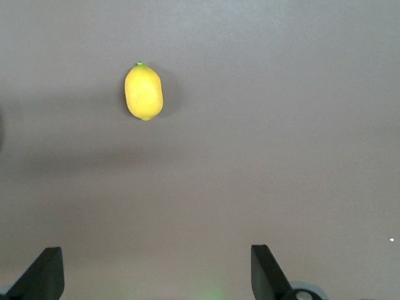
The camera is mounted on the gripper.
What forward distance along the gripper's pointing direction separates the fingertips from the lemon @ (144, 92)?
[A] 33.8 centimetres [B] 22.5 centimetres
A
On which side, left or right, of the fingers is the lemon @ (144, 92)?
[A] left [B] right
A
